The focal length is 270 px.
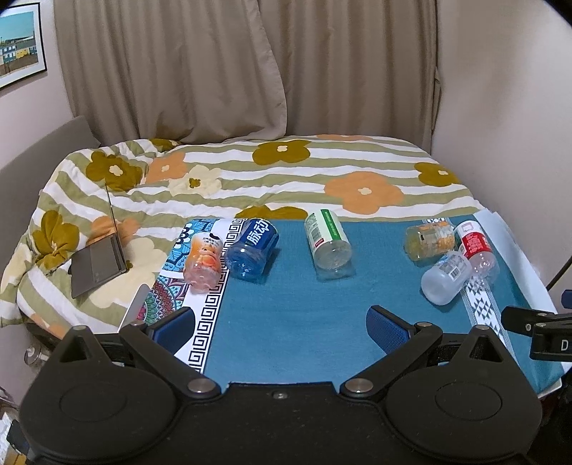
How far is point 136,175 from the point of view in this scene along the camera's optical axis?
1.154 metres

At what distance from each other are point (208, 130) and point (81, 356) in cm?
154.7

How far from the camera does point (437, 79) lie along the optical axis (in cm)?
102.0

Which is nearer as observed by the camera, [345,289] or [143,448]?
[143,448]

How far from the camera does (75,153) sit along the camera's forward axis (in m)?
0.923

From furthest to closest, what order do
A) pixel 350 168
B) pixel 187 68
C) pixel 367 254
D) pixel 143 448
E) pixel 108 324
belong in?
pixel 187 68 > pixel 350 168 > pixel 108 324 > pixel 367 254 > pixel 143 448

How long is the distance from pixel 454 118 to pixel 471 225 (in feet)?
3.377

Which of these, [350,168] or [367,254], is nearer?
[367,254]

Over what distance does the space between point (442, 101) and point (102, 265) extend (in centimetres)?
171.4

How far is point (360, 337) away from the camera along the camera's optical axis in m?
0.332

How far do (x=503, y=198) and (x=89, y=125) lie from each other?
88.42 inches

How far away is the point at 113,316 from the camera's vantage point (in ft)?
1.983

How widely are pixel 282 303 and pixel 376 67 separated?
1.391 metres

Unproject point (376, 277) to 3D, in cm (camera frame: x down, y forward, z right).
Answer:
(4.6, 40.5, 15.4)

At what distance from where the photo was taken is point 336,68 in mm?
1156

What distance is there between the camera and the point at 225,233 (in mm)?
507

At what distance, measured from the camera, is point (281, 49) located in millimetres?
1063

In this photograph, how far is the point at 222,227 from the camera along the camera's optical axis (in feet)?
1.710

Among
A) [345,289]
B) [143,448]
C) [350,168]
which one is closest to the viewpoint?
[143,448]

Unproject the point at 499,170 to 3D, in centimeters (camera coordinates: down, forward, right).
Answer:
(-31.9, 77.9, 89.6)

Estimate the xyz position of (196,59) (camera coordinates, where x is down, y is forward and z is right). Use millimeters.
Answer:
(-978, 1076, -430)

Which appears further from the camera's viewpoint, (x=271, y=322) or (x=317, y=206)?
(x=317, y=206)

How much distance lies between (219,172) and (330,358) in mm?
973
